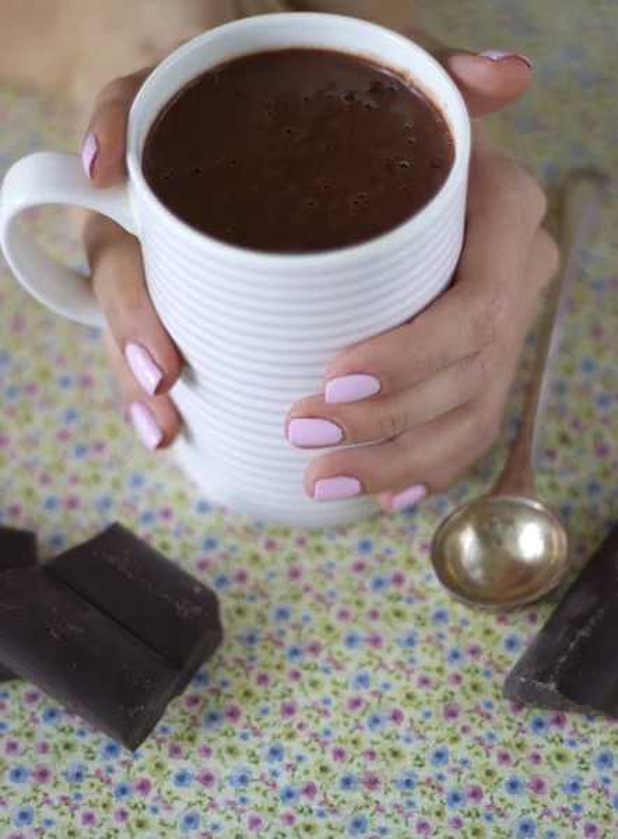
Okay, and how long is the hot chocolate at x=297, y=150?
(a) 7.9 cm (b) 5.3 cm

a

